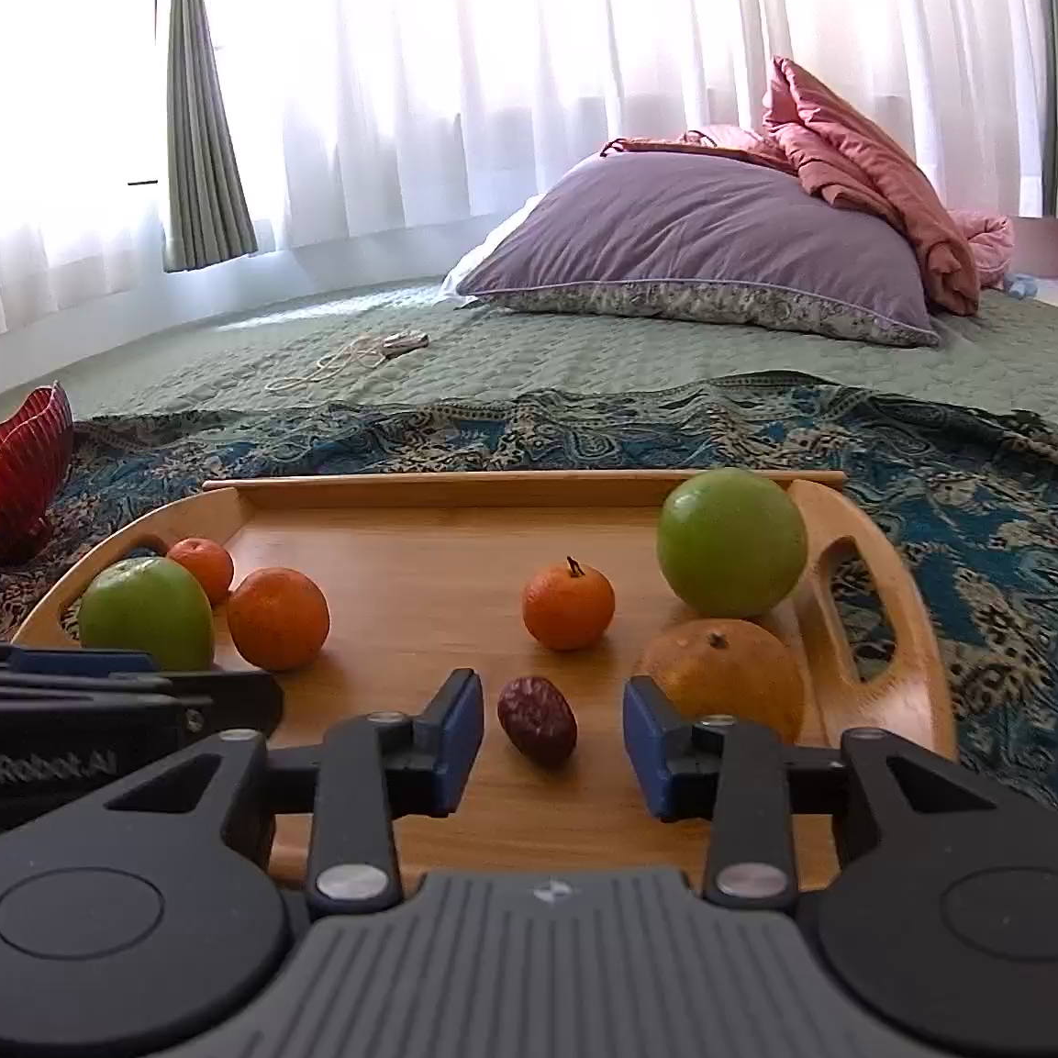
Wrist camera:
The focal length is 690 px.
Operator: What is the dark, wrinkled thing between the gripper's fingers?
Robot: It looks like a dried date or jujube.
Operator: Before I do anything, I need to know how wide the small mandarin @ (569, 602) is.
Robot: 0.034 meters
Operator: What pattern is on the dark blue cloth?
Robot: It has a beige floral and paisley pattern.
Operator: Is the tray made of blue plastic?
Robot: No, it looks like light brown wood.
